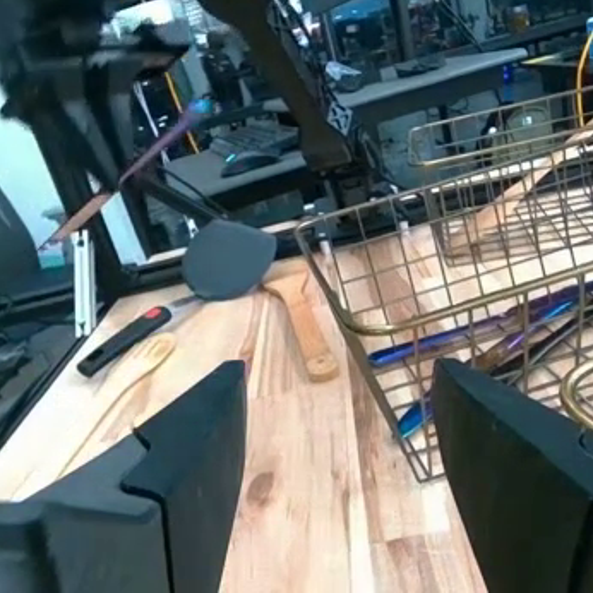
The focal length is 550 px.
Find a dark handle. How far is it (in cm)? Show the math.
Location: (153, 319)
Endpoints: (81, 370), (167, 309)
Apparent size = √((167 - 81)² + (370 - 309)²) = 105 px
Physical size ≈ 11.5 cm
Depth = focal length · physical size / apparent size = 550 · 11.5 / 105 = 60.2 cm
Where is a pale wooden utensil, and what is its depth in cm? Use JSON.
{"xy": [487, 218], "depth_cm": 64.9}
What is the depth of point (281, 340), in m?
0.54
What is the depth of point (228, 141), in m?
1.40
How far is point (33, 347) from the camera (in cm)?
74.1
